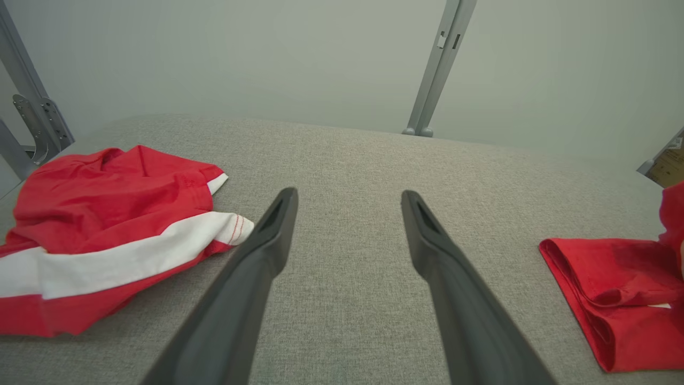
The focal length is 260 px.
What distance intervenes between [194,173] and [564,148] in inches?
38.44

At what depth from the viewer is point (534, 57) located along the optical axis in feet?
2.019

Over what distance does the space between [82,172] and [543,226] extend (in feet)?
1.509

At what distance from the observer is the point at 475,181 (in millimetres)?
344

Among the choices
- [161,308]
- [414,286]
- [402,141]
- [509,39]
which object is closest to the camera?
[161,308]

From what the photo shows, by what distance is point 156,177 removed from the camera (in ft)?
0.797

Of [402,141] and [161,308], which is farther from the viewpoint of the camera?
[402,141]

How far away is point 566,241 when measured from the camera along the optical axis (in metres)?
0.255

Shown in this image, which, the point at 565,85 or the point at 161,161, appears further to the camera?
the point at 565,85

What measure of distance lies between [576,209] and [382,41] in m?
0.467

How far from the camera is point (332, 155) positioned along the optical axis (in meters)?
0.347

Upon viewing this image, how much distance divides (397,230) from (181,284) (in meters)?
0.191

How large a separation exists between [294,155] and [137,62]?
0.450m

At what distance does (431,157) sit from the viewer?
37.7 centimetres

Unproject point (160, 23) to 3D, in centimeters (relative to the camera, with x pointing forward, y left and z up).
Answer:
(47.5, 33.6, 30.0)

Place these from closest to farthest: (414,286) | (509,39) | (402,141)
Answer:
(414,286), (402,141), (509,39)

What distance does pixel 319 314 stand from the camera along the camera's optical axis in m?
0.193

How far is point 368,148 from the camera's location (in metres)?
0.378

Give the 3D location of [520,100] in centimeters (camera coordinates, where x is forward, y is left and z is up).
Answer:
(68.6, -48.3, 22.3)

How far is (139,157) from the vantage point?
253mm

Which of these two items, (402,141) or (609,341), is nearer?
(609,341)

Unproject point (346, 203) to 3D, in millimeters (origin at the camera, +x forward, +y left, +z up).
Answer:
(279, -7, -21)

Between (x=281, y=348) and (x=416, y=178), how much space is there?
0.238 meters
